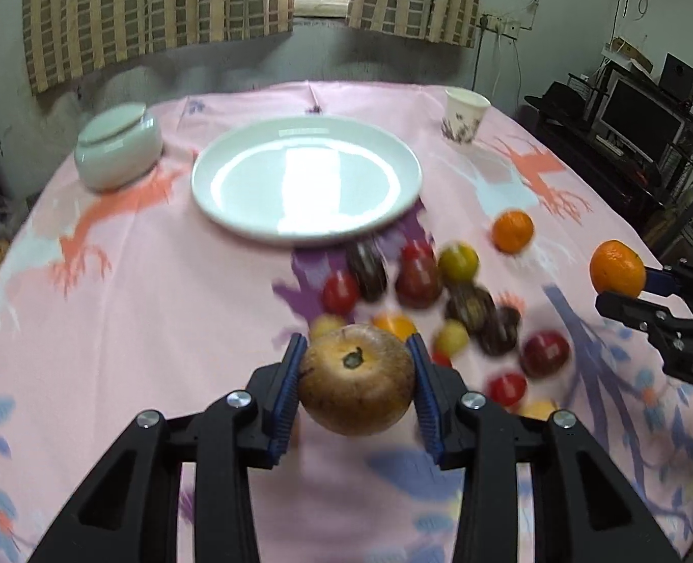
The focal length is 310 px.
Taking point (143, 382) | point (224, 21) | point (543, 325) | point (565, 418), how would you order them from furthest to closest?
point (224, 21)
point (543, 325)
point (143, 382)
point (565, 418)

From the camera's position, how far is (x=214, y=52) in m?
0.725

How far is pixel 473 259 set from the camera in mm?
248

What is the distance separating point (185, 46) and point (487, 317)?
1.069 m

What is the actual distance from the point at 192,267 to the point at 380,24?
0.928m

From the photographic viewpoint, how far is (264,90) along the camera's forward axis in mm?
525

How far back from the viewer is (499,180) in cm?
38.3

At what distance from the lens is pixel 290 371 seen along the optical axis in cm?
9.5

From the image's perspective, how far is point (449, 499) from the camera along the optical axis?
15.7cm

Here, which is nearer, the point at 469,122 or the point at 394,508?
the point at 394,508

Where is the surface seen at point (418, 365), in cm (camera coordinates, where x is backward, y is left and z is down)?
(-9.9, -2.4, 2.8)

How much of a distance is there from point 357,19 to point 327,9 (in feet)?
0.449

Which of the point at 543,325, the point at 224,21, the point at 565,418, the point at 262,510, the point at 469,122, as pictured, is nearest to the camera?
the point at 565,418

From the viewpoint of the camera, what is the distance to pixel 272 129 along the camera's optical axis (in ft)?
1.259

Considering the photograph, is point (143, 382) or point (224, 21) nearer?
point (143, 382)

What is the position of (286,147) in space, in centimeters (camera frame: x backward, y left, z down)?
(-38.0, 8.0, -17.5)

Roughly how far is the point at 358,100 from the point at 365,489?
0.572 m

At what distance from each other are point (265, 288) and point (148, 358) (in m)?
0.112

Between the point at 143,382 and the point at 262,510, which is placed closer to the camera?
the point at 262,510

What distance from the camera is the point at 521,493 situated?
15.4cm

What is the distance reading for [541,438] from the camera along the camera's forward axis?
6.4 centimetres

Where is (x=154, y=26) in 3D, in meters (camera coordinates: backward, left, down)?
(-0.505, 0.532, -0.671)

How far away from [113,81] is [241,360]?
3.517ft
